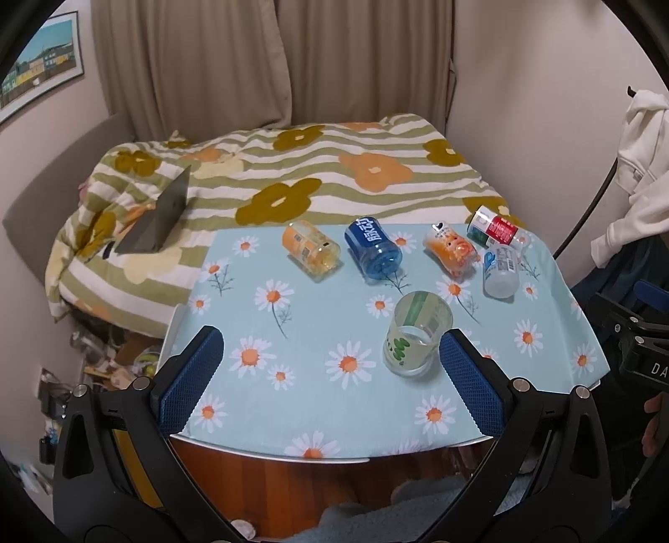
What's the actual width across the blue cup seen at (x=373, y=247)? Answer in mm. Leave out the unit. 63
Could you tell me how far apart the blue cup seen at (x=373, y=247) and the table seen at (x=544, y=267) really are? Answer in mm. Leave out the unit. 367
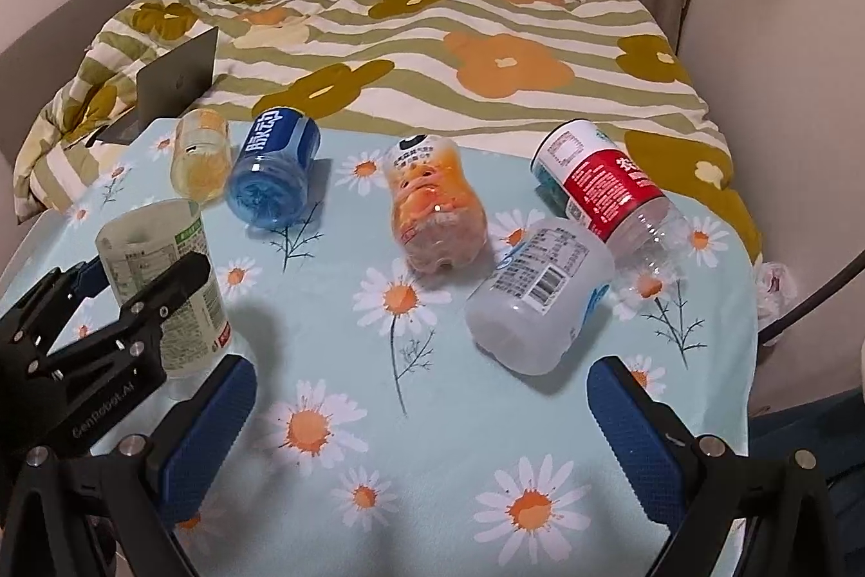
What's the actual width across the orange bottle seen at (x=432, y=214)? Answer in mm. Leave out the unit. 54
